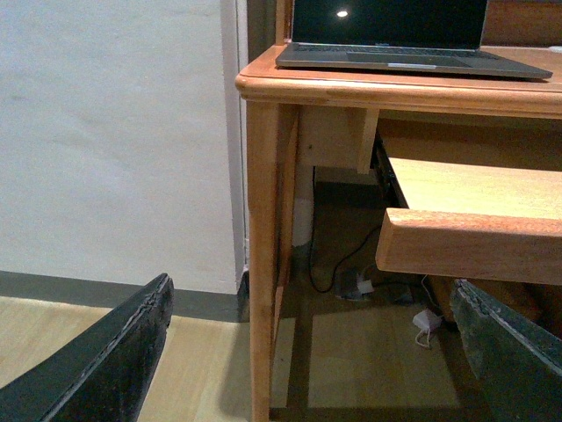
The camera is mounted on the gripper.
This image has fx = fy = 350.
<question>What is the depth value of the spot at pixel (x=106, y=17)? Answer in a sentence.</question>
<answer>I'd estimate 25.1 inches.</answer>
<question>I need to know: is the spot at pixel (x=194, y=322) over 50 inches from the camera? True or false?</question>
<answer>False</answer>
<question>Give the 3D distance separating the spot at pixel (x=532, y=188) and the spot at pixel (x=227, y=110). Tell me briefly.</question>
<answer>Just about 21.6 inches.</answer>
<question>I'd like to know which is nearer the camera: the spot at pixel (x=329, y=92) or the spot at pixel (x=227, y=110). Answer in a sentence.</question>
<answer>The nearer one is the spot at pixel (x=329, y=92).</answer>
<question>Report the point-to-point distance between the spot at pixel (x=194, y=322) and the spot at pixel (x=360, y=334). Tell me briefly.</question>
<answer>Approximately 18.4 inches.</answer>
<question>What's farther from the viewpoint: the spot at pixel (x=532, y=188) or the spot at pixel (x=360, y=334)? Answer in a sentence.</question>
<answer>I think the spot at pixel (x=360, y=334).</answer>
